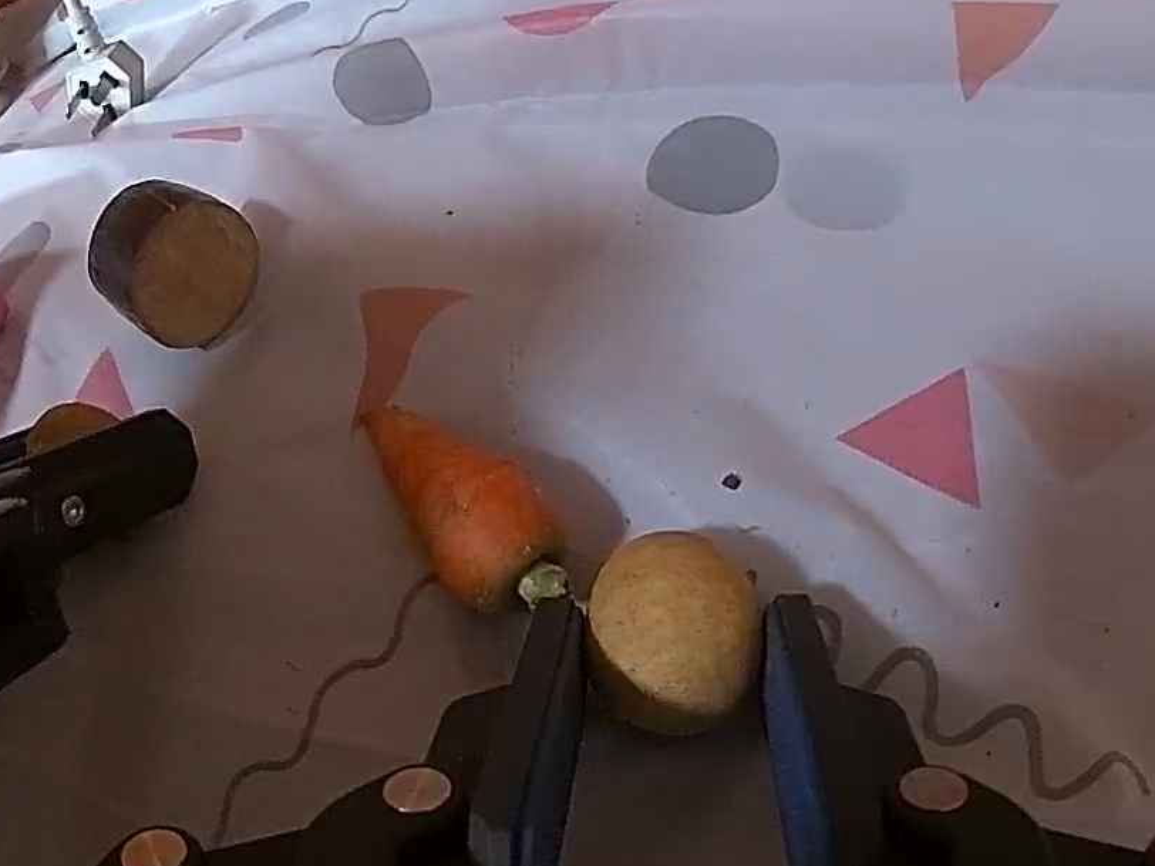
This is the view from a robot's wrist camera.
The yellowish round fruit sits 10.7 centimeters from the camera.
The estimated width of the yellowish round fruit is 2.3 centimeters.
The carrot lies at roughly 12.7 centimeters from the camera.
